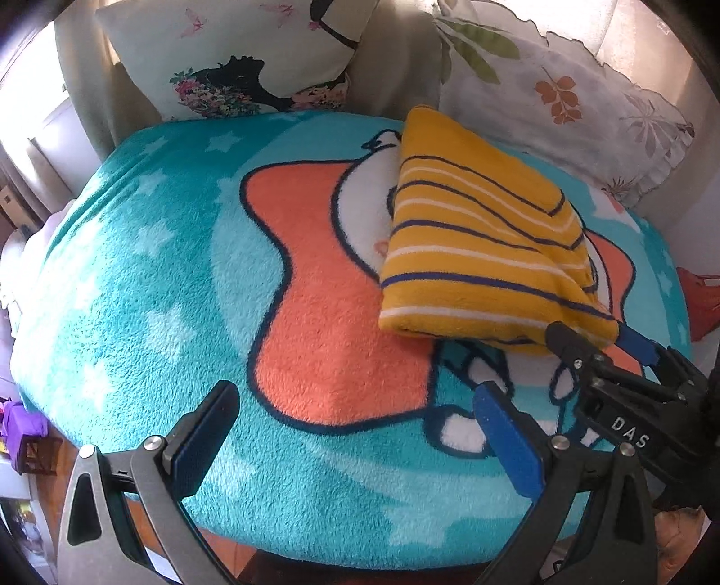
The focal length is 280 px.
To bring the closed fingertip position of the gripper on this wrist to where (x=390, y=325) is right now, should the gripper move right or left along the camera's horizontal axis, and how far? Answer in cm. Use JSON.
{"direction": "right", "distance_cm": 2.2}

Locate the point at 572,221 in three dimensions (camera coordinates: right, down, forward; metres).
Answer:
(0.211, -0.078, 0.202)

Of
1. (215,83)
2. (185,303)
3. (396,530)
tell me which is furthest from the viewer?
(215,83)

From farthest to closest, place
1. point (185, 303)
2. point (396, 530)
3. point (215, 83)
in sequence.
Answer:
point (215, 83), point (185, 303), point (396, 530)

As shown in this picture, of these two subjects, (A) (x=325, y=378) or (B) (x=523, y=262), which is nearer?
(B) (x=523, y=262)

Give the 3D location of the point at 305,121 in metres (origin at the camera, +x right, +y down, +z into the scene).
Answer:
(-0.069, -0.243, 0.314)

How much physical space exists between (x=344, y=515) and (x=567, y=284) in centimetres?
22.0

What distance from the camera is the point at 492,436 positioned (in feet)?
0.289

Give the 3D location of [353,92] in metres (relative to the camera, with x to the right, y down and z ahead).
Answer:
(-0.006, -0.322, 0.338)

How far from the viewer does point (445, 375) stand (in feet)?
0.630

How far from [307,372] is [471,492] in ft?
0.500

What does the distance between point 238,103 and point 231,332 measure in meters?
0.313

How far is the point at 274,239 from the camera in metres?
0.233

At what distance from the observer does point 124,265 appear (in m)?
0.215

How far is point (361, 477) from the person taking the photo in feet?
0.518

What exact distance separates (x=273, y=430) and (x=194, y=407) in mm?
64

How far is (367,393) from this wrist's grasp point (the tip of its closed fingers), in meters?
0.060

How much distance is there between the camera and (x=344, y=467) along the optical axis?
160 mm

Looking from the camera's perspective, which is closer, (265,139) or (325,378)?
(325,378)

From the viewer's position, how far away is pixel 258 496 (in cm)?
14.7

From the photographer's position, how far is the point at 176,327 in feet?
0.637

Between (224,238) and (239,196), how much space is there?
0.178ft

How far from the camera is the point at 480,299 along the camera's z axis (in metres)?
0.149

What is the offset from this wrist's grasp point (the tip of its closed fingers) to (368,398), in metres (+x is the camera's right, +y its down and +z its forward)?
(0.009, 0.032, 0.051)

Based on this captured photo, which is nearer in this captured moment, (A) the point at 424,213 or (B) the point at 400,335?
(A) the point at 424,213

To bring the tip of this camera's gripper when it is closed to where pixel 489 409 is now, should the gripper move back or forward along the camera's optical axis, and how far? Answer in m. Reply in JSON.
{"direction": "back", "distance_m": 0.038}

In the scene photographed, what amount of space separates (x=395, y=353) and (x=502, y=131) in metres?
0.351
